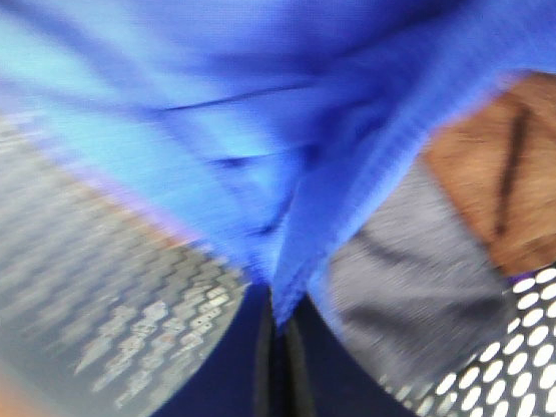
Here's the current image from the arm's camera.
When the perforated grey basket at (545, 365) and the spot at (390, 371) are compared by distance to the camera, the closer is the perforated grey basket at (545, 365).
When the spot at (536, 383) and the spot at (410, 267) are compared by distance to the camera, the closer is the spot at (536, 383).
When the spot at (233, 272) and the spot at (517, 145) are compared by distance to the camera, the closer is the spot at (517, 145).
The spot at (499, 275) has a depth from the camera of 224 mm.
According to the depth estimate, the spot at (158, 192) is 226 mm from the camera.
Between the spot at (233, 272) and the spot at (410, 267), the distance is 84 mm.
